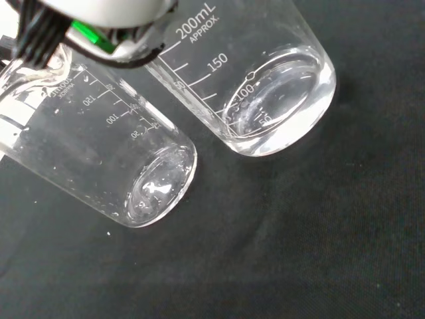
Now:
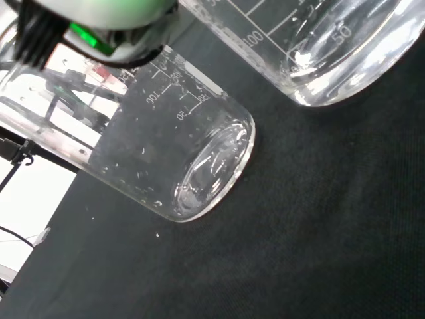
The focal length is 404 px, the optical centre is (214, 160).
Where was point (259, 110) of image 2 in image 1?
[201, 140]
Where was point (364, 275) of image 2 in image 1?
[261, 291]
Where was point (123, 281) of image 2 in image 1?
[77, 269]
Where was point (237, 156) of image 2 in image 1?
[181, 179]
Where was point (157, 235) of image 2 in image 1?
[108, 234]
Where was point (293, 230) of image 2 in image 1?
[220, 252]
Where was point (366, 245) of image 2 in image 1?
[264, 271]
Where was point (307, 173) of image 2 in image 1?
[233, 209]
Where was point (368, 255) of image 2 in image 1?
[265, 278]
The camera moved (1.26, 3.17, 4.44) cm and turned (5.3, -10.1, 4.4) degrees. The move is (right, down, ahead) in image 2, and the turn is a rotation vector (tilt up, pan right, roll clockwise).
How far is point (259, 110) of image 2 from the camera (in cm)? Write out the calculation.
Match in image 1: (201, 140)
Lens distortion: small
With the camera's turn undone = (201, 140) rotated by (-5.3, 10.1, -4.4) degrees = (273, 176)
Parallax in y = 176 − 110 = 66 px
Pixels from centre = 176 − 160 = 16 px
Depth = (focal length × move down − pixels from centre × move ahead) / parallax = (404 × 3.17 − 16 × 4.44) / 66 = (1280.68 − 71.04) / 66 = 1209.64 / 66 = 18.3 cm
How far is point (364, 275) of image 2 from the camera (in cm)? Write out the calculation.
Match in image 1: (261, 291)
Lens distortion: small
With the camera's turn undone = (261, 291) rotated by (-5.3, 10.1, -4.4) degrees = (351, 333)
Parallax in y = 333 − 275 = 58 px
Pixels from centre = 333 − 160 = 173 px
Depth = (focal length × move down − pixels from centre × move ahead) / parallax = (404 × 3.17 − 173 × 4.44) / 58 = (1280.68 − 768.12) / 58 = 512.56 / 58 = 8.8 cm
